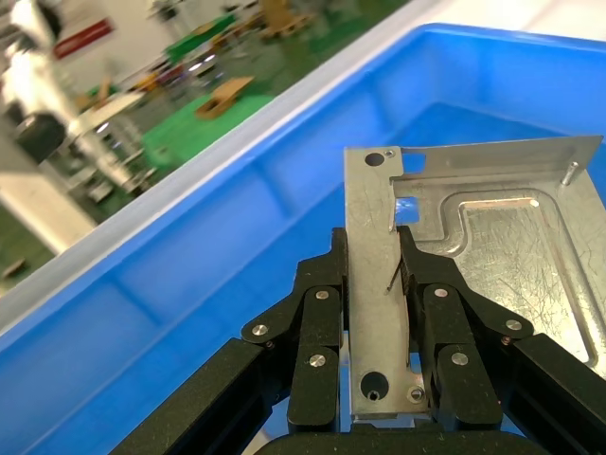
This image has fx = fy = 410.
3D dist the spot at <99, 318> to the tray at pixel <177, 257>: 5.7 centimeters.
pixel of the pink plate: Not in the image.
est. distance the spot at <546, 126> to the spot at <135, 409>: 36.6 centimeters.
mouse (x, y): Mouse not found.
